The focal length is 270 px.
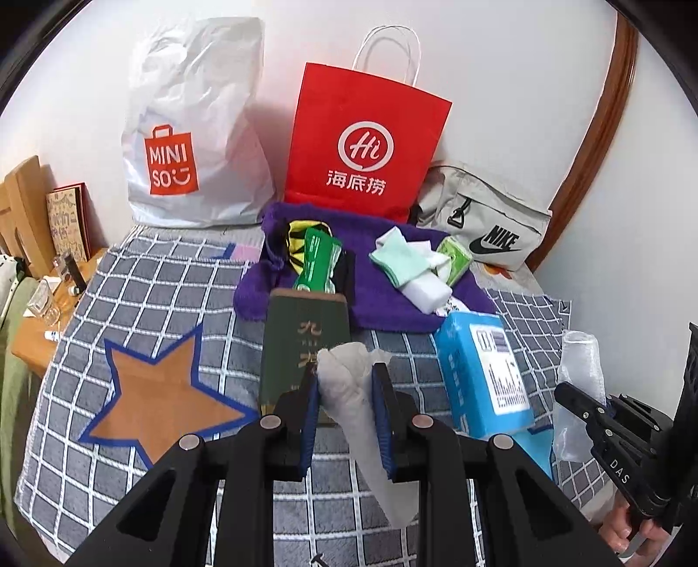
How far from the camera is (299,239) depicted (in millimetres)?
390

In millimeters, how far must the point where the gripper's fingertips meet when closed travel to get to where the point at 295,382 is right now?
83

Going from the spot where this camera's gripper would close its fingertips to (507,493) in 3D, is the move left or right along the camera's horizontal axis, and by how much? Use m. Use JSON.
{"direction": "right", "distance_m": 0.039}

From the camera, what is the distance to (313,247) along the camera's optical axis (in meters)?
0.350

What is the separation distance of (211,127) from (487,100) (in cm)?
52.4

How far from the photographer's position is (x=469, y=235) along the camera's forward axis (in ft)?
1.551

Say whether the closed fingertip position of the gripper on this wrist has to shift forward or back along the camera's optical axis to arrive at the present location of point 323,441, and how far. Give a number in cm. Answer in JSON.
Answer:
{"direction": "forward", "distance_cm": 9.8}

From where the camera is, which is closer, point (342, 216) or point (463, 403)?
point (463, 403)

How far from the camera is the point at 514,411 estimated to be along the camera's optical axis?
0.755 feet

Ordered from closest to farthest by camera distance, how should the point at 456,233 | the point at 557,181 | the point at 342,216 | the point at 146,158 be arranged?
the point at 146,158, the point at 342,216, the point at 456,233, the point at 557,181

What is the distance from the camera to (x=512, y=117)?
40.1cm

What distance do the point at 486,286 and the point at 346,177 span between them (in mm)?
328

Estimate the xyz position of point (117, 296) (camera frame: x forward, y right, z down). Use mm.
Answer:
(256, -297, -9)

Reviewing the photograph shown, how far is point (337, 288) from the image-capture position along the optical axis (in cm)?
33.0

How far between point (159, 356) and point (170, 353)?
0.014 meters

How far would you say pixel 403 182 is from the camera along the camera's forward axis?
410 millimetres

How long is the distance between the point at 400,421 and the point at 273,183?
17.39 inches

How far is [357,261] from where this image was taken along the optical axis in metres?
0.411

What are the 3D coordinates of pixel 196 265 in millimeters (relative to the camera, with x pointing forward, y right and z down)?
(328, -205, -52)

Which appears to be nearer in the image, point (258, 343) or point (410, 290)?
point (258, 343)

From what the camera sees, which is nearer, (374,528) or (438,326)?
(374,528)

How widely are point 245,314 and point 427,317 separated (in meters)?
0.217

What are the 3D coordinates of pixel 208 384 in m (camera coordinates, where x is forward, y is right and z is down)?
(0.231, -0.133, 0.080)

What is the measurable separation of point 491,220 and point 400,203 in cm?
18.9

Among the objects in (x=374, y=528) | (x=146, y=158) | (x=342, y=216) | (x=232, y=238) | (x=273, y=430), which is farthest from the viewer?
(x=342, y=216)

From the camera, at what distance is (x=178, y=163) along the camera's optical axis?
0.861ft

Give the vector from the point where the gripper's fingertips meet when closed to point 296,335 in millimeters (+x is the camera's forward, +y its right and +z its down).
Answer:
(98, -41, -7)
